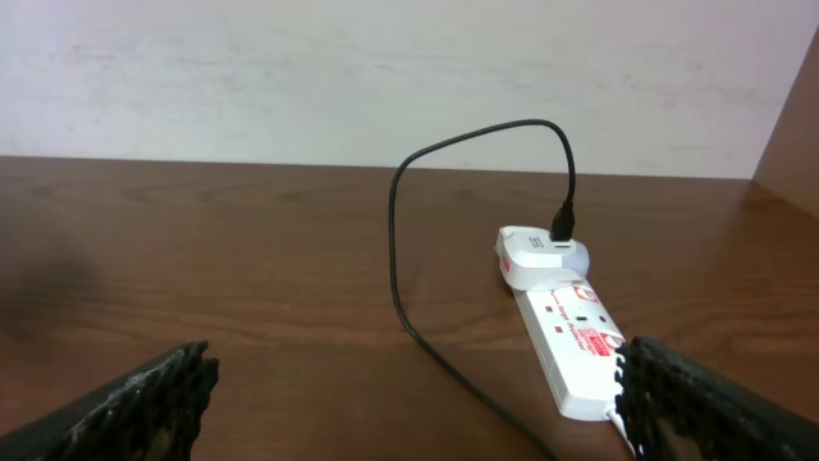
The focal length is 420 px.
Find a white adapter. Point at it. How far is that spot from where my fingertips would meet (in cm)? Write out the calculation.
Where the fingertips would meet: at (404, 381), depth ~ 9.5 cm
White adapter: at (576, 334), depth ~ 29.5 cm
Ahead = object depth - fingertip depth = 29.5 - 9.5 = 20.0 cm
Right of the fingertips ~ 12.2 cm
Down from the fingertips ~ 4.1 cm
Total distance = sqrt(ahead**2 + right**2 + down**2) = sqrt(20.0**2 + 12.2**2 + 4.1**2) = 23.8 cm
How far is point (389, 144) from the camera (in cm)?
60.3
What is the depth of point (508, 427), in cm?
26.2
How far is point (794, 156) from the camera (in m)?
0.573
